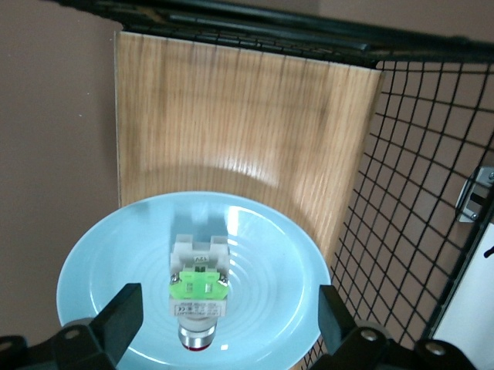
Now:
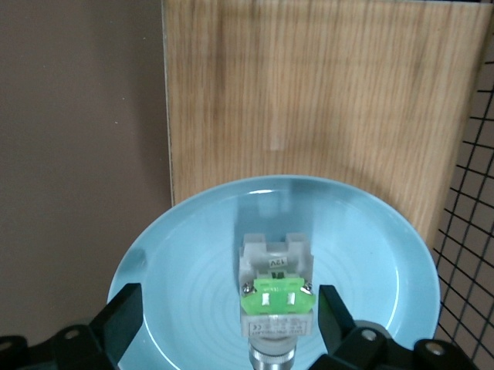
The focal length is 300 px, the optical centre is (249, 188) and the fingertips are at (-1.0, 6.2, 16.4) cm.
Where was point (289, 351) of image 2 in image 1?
[208, 328]
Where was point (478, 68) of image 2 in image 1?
[369, 118]
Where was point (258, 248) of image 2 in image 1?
[186, 247]
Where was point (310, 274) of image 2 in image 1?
[227, 270]
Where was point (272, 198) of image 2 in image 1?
[203, 208]
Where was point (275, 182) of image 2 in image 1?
[204, 196]
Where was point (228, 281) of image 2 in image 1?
[164, 270]
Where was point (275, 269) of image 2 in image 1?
[199, 264]
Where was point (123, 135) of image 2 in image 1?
[86, 127]
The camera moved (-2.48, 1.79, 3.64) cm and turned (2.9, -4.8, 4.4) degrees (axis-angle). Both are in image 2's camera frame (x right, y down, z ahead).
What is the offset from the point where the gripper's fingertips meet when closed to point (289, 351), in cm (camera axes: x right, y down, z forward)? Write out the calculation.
Match in image 1: (208, 328)
Lens distortion: small
Without the rotation = (208, 328) rotated by (-2.9, 4.8, -4.4) degrees = (244, 348)
Shift in x = 244 - 289 = -45 px
Pixels from centre = 244 - 249 = -5 px
Depth = (focal length * move right - pixels from centre * move ahead) / shift = (300 * (-2.48) - (-5) * 3.64) / (-45) = (-744 - (-18.2)) / (-45) = -725.8 / (-45) = 16.1 cm
Right of the camera = (x - centre x) * depth / focal length = (289 - 249) * 16.1 / 300 = 2.1 cm
Down from the camera = (y - centre y) * depth / focal length = (351 - 188) * 16.1 / 300 = 8.7 cm
Offset = (right, down, depth) - fingertips = (2.1, 8.7, 16.1) - (-1.0, 6.2, 16.4) = (3.1, 2.5, -0.3) cm
Between the fingers? no
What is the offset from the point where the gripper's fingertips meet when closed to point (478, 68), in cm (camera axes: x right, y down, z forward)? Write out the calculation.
Match in image 1: (369, 118)
Lens distortion: small
Without the rotation = (369, 118) rotated by (-2.9, 4.8, -4.4) degrees = (392, 121)
Shift in x = 392 - 478 = -86 px
Pixels from centre = 392 - 249 = 143 px
Depth = (focal length * move right - pixels from centre * move ahead) / shift = (300 * (-2.48) - 143 * 3.64) / (-86) = (-744 - 520.52) / (-86) = -1264.52 / (-86) = 14.7 cm
Right of the camera = (x - centre x) * depth / focal length = (478 - 249) * 14.7 / 300 = 11.2 cm
Down from the camera = (y - centre y) * depth / focal length = (68 - 188) * 14.7 / 300 = -5.9 cm
Offset = (right, down, depth) - fingertips = (11.2, -5.9, 14.7) - (-1.0, 6.2, 16.4) = (12.2, -12.1, -1.7) cm
Between the fingers? no
